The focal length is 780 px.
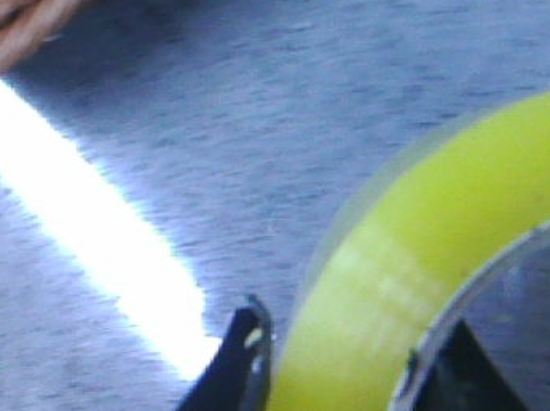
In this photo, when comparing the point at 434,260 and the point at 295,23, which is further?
the point at 295,23

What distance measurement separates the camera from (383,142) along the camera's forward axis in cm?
25.1

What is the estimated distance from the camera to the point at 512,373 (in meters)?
0.242

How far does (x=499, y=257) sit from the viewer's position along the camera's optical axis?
91 mm

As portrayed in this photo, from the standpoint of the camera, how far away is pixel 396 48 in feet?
0.828

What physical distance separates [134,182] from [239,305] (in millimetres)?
53

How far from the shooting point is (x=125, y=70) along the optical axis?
26.0cm

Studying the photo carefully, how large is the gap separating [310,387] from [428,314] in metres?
0.016

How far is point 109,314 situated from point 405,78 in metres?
0.123

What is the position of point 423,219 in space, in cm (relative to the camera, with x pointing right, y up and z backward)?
(1.8, -0.2, -9.2)

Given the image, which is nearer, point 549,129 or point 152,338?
point 549,129

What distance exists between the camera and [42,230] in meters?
0.261

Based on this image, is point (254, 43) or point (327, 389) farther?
point (254, 43)

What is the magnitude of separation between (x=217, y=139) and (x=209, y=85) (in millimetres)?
18

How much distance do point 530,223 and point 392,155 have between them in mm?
161

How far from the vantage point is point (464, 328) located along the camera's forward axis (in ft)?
0.344

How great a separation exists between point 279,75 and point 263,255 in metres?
0.059

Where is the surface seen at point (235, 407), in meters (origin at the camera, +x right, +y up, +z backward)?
(-0.004, -0.023, -0.092)

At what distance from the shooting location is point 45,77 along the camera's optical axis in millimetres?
262

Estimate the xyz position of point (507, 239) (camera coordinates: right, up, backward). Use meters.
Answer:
(0.027, -0.004, -0.091)

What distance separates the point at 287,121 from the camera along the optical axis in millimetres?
254
